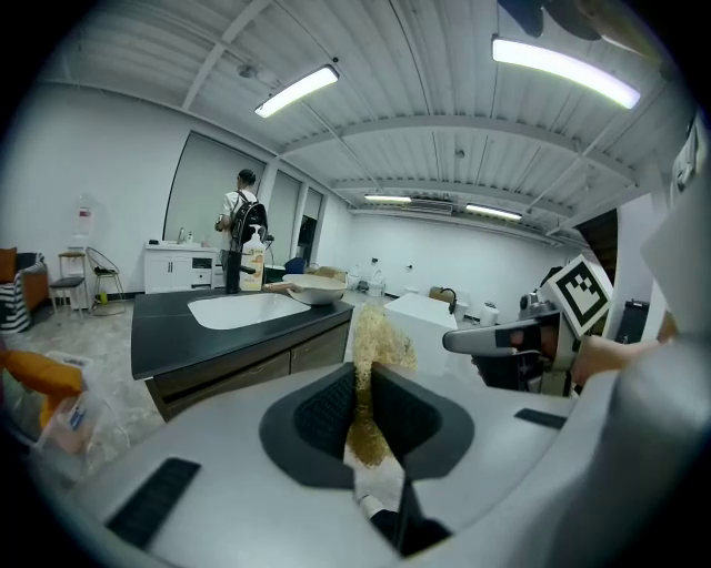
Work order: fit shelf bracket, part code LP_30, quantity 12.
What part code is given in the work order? The part code is LP_30.
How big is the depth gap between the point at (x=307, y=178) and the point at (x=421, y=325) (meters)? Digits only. 2.10
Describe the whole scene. This is a large white-walled room with a metal ceiling and long bright lights, seen through a fisheye lens. A dark countertop with a white sink, a bowl and a pump bottle stands in front of the gripper. Further back, a person wearing a black backpack stands near white cabinets by the windows.
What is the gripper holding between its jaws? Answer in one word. Mesh
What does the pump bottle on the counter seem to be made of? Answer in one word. Plastic
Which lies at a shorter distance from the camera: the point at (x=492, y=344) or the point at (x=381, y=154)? point at (x=492, y=344)
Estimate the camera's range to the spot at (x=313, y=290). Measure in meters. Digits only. 0.65
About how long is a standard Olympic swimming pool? About 50 metres
